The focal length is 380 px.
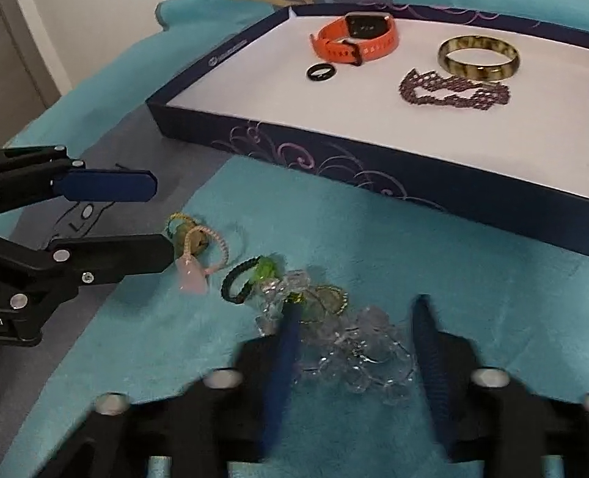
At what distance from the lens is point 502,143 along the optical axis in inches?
6.78

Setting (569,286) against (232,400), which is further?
(569,286)

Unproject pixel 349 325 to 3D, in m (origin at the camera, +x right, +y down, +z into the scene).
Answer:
(0.019, 0.031, 0.132)

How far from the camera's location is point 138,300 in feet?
0.574

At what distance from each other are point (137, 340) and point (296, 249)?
0.283 ft

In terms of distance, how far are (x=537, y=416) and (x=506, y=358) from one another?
5.9 cm

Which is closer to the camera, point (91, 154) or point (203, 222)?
point (203, 222)

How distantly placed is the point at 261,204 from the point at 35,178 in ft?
0.421

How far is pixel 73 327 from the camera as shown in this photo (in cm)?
17.5

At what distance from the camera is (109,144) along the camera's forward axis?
11.47 inches

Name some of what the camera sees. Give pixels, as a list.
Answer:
- clear crystal bracelet [363, 345]

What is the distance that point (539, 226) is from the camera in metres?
0.127

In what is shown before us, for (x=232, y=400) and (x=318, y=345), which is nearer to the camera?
(x=232, y=400)

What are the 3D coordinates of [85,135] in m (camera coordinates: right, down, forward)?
(-0.214, -0.098, 0.324)

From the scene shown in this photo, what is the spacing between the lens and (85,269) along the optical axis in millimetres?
130

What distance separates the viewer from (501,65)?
20.0 centimetres

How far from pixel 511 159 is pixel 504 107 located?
48 millimetres

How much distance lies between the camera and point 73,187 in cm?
18.0
